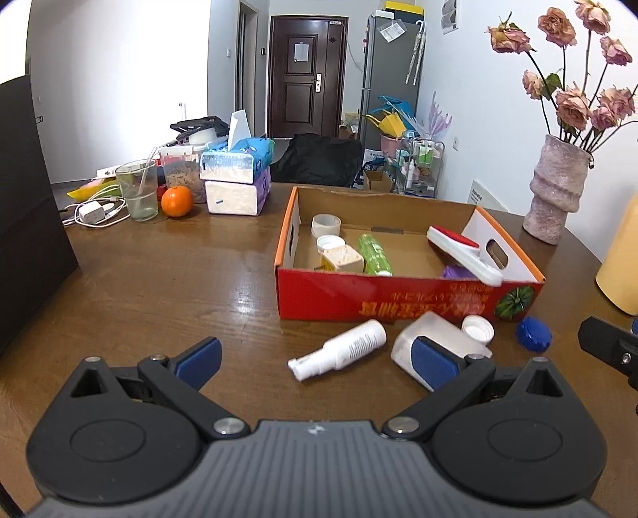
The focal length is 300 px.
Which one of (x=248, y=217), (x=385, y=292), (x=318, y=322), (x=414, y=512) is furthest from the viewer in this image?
(x=248, y=217)

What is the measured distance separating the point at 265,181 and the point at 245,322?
345 mm

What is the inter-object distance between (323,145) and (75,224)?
4.924 feet

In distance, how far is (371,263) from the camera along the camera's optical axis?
0.38 metres

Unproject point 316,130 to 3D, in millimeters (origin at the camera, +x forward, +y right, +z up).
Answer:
(4473, -26, 2200)

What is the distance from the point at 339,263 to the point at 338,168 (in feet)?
4.86

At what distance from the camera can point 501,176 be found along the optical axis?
1.19 m

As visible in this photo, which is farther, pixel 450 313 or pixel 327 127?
pixel 327 127

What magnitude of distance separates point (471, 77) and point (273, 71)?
3.56m

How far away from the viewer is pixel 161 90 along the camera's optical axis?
7.225ft

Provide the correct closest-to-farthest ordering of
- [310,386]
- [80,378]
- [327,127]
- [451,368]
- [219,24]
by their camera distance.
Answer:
1. [80,378]
2. [451,368]
3. [310,386]
4. [219,24]
5. [327,127]

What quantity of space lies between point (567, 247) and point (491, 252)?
359 millimetres

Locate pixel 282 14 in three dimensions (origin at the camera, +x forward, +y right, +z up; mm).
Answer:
(3322, -530, 3849)

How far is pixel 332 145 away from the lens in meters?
1.70

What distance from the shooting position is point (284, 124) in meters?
4.44

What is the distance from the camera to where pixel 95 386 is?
0.237ft

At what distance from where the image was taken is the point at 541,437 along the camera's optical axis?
0.04 meters

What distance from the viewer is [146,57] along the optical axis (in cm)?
198.6

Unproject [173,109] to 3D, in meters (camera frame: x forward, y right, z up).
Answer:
(2.321, -1.374, 1.493)

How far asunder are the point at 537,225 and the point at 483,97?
1.21m

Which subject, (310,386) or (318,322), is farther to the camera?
(318,322)

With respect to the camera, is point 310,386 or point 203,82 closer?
point 310,386

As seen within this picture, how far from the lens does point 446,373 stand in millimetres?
102
